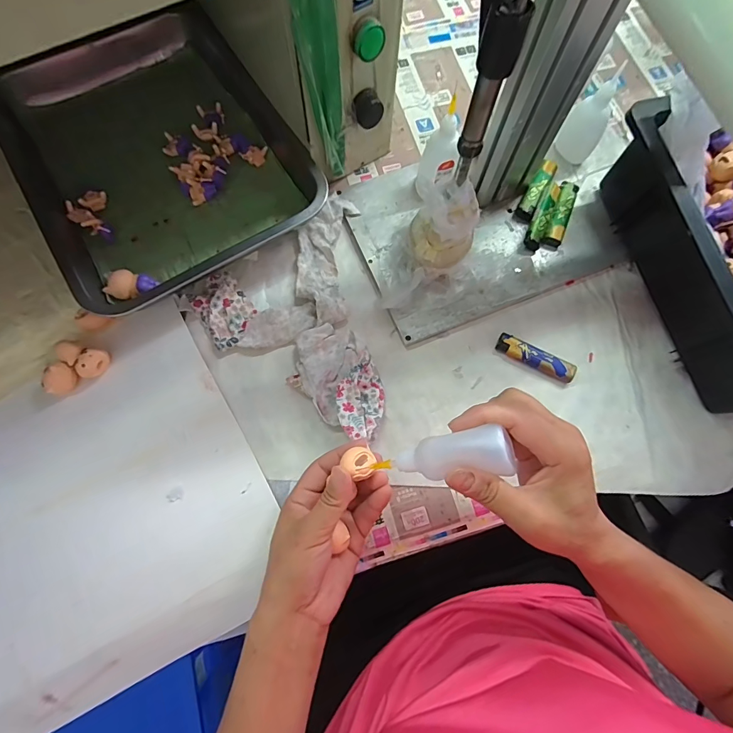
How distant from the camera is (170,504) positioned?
0.353 m

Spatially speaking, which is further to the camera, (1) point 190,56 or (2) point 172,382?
(1) point 190,56

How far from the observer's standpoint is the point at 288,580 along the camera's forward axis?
27.8 centimetres

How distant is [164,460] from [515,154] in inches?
17.59

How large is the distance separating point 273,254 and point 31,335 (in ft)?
0.828

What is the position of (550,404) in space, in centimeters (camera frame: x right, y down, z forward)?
(18.5, 3.8, 39.0)

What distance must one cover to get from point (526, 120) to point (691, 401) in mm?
317

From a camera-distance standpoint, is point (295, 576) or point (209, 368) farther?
point (209, 368)

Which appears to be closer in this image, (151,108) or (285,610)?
(285,610)

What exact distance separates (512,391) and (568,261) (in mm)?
234

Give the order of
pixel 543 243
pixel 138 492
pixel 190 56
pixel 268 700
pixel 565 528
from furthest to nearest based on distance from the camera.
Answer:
pixel 190 56, pixel 543 243, pixel 138 492, pixel 268 700, pixel 565 528

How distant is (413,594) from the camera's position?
54.4cm

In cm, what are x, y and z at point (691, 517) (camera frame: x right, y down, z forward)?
(47.1, 21.8, 56.3)

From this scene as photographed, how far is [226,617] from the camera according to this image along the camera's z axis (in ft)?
1.096

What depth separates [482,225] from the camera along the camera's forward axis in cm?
43.7

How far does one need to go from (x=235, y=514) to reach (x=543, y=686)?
280mm

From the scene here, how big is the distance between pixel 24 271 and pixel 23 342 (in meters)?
0.079

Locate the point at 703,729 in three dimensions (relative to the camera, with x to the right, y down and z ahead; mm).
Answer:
(202, 217, 233)

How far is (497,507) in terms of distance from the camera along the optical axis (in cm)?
24.6

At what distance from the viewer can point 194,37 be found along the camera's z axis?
1.583 feet

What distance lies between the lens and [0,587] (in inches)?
12.90

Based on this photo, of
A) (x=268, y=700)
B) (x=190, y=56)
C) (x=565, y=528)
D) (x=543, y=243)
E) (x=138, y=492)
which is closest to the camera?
(x=565, y=528)

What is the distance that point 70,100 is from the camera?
469mm
